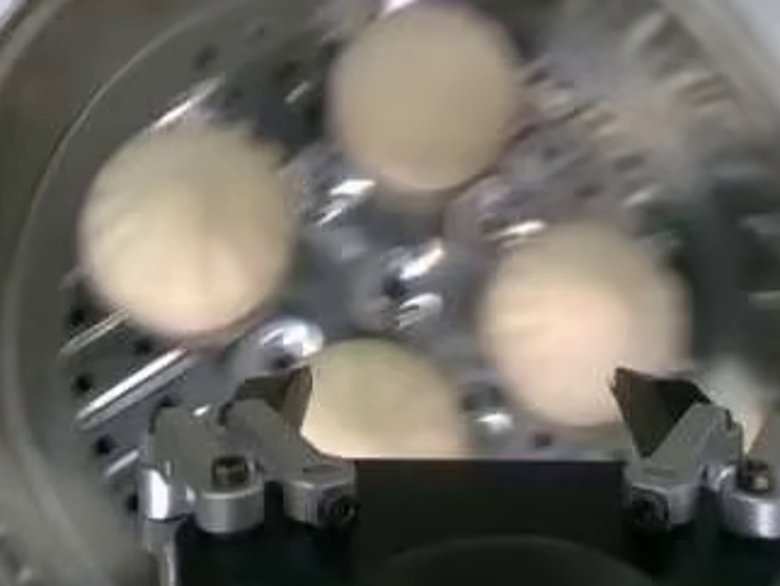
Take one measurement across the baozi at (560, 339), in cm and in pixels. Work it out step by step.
Actual span ~ 6.8 cm
Endpoints: (508, 383), (651, 263)
Span in pixels = sqrt((651 - 508)**2 + (383 - 263)**2) = 187 px
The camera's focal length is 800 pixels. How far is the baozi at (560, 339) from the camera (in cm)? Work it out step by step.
Distance = focal length * actual span / span in pixels = 800 * 6.8 / 187 = 29.1 cm
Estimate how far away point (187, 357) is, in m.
0.30
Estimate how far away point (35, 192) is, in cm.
28.6
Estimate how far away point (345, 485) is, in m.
0.15
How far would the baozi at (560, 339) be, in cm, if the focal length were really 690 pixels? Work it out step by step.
Distance = focal length * actual span / span in pixels = 690 * 6.8 / 187 = 25.1 cm
